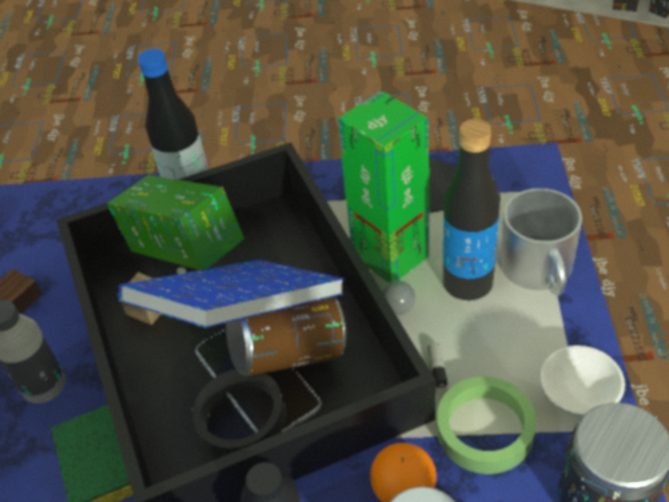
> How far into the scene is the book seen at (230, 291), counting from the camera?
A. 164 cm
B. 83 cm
B
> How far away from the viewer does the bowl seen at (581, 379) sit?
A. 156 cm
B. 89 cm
B
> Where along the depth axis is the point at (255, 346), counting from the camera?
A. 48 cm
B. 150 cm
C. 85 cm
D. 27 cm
C
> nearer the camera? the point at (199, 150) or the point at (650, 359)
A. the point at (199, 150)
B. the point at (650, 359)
A
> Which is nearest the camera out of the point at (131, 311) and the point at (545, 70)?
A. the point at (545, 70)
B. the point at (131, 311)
B
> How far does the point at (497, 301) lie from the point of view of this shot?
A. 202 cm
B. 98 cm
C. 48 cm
B
